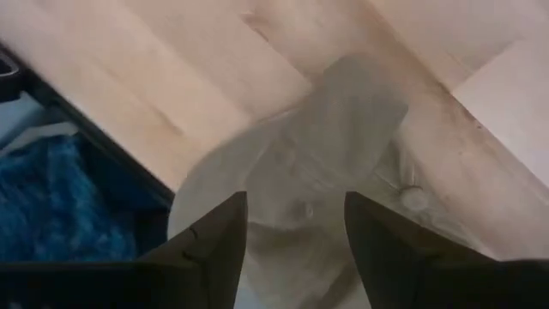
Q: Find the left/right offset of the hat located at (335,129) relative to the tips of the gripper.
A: Right 3 cm.
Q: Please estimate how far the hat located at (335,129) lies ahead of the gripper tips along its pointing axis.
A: About 7 cm.
